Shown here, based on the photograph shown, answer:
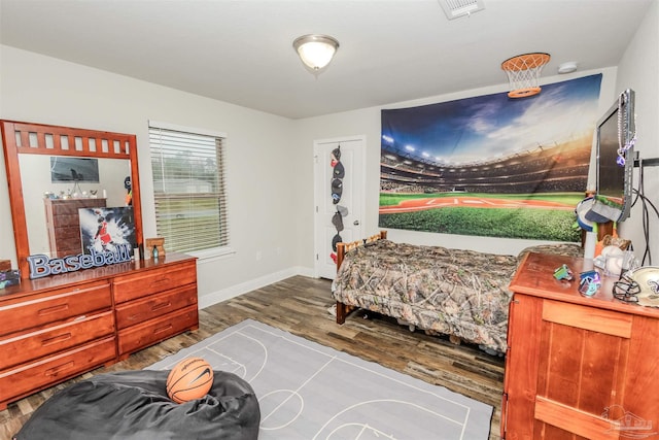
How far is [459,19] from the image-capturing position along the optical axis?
1929mm

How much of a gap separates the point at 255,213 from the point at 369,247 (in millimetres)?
1867

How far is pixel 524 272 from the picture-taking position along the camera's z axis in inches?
62.3

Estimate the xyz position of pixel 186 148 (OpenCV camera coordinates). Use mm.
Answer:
(-1708, -851, 3529)

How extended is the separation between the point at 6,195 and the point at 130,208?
32.7 inches

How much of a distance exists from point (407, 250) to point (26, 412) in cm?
335

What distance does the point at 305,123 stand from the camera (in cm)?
481

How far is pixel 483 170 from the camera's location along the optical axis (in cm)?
335

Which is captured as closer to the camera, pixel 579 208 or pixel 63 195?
pixel 579 208

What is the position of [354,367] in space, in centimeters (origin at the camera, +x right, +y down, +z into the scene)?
(21, 123, 246)

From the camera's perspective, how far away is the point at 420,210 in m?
3.80

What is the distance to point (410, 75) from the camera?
9.62 feet

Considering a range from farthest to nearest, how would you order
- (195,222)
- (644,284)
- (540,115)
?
(195,222)
(540,115)
(644,284)

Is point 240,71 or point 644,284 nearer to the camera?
point 644,284

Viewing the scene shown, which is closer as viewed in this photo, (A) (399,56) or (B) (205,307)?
(A) (399,56)

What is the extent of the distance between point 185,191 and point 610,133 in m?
3.80

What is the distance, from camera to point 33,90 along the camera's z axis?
7.86ft

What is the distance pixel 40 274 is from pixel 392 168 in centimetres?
371

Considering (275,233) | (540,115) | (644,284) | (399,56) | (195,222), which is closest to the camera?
(644,284)

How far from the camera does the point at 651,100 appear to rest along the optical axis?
1790 mm

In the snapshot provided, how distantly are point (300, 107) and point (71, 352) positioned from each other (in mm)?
3546

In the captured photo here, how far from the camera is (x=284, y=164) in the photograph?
4.83 m

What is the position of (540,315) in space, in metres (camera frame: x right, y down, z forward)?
(0.94, 0.43, 1.32)
